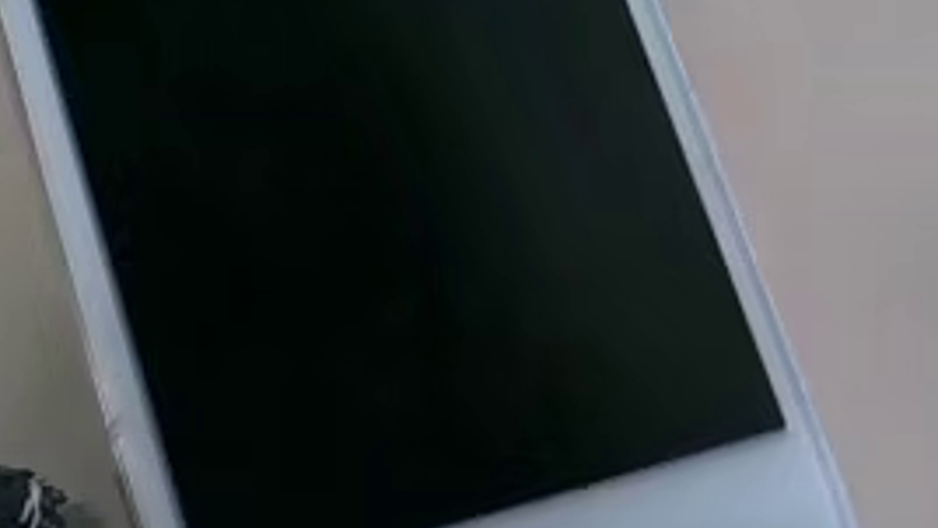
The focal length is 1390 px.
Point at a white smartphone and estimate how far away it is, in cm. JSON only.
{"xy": [477, 459], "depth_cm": 10.9}
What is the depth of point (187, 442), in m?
0.106
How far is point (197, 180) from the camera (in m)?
0.111
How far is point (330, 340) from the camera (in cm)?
10.9
